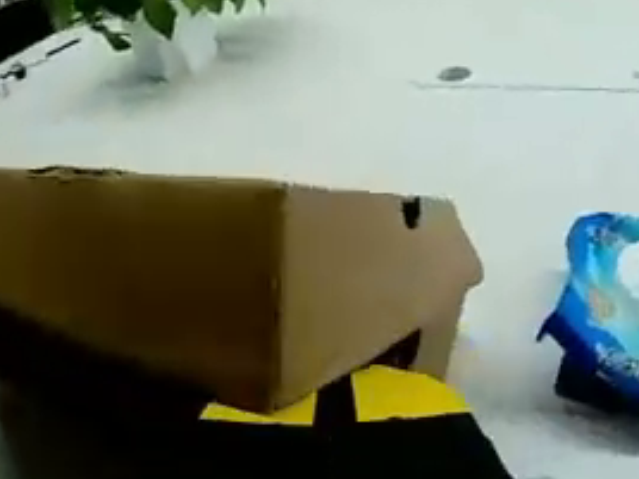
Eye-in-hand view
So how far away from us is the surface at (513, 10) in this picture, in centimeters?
68.1 centimeters
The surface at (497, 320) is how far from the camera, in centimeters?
27.4 centimeters
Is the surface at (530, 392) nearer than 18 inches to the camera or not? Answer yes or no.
yes
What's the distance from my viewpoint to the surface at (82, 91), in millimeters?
837 millimeters
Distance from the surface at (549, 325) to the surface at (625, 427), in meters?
0.072 meters
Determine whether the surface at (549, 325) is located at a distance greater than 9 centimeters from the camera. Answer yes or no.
yes
